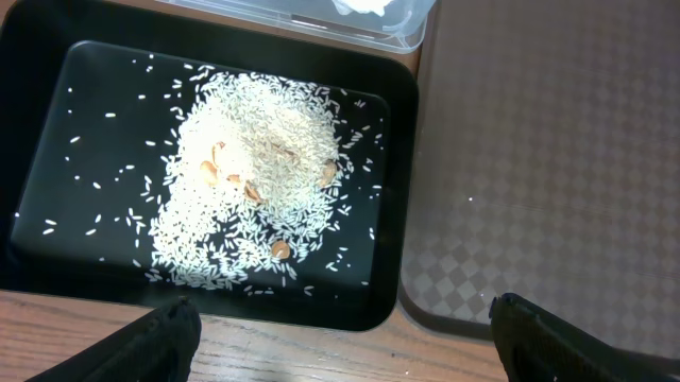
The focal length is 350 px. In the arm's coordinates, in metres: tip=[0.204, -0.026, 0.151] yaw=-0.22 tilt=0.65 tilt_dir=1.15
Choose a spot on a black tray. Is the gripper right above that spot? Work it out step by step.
Black tray: pixel (74, 41)
Spot straight below the gripper: (308, 276)
Gap right in the picture ≈ -0.176 m
Gap up in the picture ≈ 0.167 m
Picture right, in the arm's axes = (cos(yaw), sin(yaw)) = (cos(-0.22), sin(-0.22)) = (0.976, -0.218)
Picture up, in the arm's axes = (-sin(yaw), cos(yaw)) = (0.218, 0.976)
Move = gap right × picture right + gap up × picture up = -0.176 × (0.976, -0.218) + 0.167 × (0.218, 0.976) = (-0.135, 0.201) m
Target = tip + move = (0.204, -0.026) + (-0.135, 0.201) = (0.069, 0.175) m
Length of the move = √((-0.135)² + 0.201²) = 0.242 m
Lined up (within 0.02 m)? 0.242 ≥ 0.02, so no
